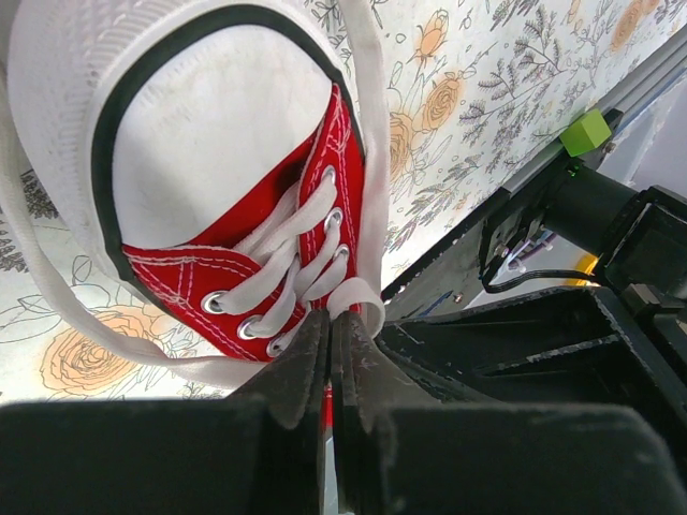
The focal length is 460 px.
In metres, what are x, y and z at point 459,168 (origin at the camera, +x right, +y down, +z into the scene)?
(0.072, -0.055, 0.286)

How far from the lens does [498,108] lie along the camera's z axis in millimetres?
278

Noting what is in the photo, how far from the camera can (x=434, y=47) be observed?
204 millimetres

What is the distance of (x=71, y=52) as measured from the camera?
0.08 meters

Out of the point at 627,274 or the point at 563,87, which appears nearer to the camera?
the point at 563,87

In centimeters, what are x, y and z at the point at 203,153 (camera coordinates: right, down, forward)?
(-2.9, -2.2, 9.6)

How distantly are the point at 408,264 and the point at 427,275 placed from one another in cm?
3.2

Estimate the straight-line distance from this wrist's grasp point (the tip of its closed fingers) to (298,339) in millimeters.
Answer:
38

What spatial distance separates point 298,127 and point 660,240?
0.33 metres

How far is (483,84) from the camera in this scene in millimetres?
250

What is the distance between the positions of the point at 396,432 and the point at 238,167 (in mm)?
86

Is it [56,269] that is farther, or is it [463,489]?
[56,269]

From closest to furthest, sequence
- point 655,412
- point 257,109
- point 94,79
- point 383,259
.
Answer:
point 94,79 < point 257,109 < point 655,412 < point 383,259

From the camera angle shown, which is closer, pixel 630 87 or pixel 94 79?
pixel 94 79

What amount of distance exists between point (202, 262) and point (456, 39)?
0.541 ft

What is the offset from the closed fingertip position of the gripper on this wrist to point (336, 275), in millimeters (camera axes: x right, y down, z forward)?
(0, -14, 4)

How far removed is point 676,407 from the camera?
13.2 centimetres

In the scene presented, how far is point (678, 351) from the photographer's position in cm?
14.7

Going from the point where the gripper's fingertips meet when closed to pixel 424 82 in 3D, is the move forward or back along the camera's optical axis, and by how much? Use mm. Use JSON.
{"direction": "forward", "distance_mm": 64}

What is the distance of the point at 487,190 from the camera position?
336mm

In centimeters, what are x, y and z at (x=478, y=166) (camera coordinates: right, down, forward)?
(8.8, -5.9, 30.1)

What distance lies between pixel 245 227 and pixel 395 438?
9.6cm

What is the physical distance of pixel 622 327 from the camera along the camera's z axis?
0.15 m

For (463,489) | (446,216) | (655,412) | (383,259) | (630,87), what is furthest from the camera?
(630,87)

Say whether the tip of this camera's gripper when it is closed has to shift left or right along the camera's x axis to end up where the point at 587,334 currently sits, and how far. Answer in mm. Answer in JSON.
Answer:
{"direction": "right", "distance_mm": 89}

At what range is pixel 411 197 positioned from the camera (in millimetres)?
265

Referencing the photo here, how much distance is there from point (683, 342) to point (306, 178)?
5.29 inches
